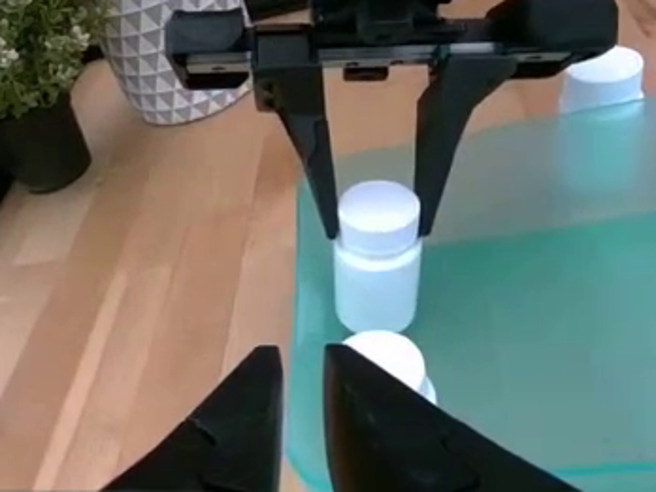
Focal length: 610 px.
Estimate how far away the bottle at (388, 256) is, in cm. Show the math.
Physical span: about 3.9 cm
Opposite edges: (334, 256), (419, 256)
Span in pixels = 419 - 334 = 85 px
Distance = focal length * physical span / span in pixels = 610 * 3.9 / 85 = 28.0 cm
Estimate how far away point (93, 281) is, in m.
0.43
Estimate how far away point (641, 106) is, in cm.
29.0
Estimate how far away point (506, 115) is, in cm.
42.6
